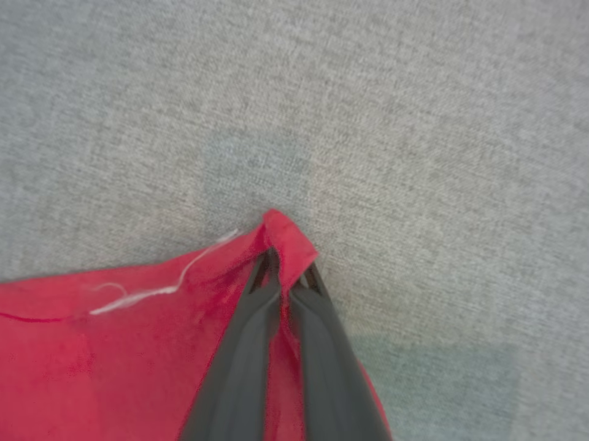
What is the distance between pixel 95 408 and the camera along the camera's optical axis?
0.296 ft

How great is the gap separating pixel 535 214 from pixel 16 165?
0.559 feet

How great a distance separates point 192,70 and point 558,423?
0.18m

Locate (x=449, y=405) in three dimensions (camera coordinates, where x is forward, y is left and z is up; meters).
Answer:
(0.105, -0.053, -0.064)

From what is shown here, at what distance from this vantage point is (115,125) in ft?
0.29

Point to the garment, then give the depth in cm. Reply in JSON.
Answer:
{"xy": [64, 342], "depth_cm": 8.8}

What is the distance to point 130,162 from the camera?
0.09 meters

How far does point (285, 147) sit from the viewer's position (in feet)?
0.31

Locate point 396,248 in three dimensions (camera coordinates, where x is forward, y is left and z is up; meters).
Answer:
(0.100, -0.033, -0.009)

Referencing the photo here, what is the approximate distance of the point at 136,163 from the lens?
91 mm

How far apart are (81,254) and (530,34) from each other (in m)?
0.16

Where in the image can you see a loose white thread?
(157,291)

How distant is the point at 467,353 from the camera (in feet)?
0.34

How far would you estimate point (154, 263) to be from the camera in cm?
9.4

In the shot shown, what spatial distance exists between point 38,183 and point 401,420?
144 mm

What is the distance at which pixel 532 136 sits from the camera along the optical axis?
102 mm
